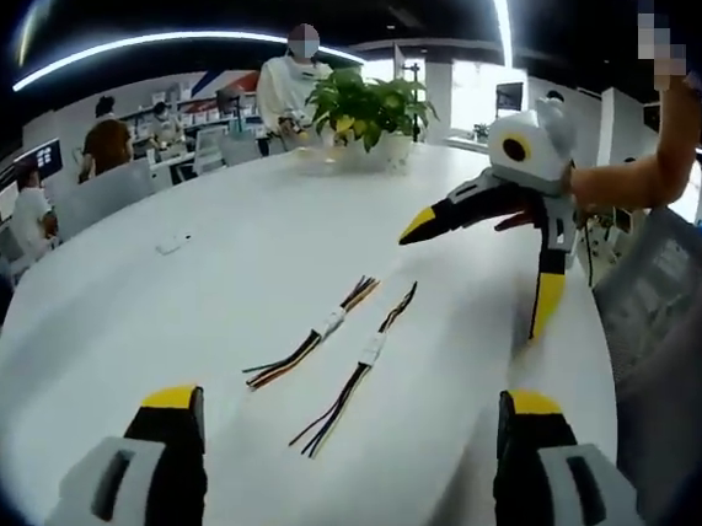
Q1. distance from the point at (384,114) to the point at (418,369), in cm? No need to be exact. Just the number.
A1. 67

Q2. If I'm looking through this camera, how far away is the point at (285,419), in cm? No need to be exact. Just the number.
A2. 14

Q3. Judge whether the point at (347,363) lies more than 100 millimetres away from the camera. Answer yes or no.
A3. Yes.

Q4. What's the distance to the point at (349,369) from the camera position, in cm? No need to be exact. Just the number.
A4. 18

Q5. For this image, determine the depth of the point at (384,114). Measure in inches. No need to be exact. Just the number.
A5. 25

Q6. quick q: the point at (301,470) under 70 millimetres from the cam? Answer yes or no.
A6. No.

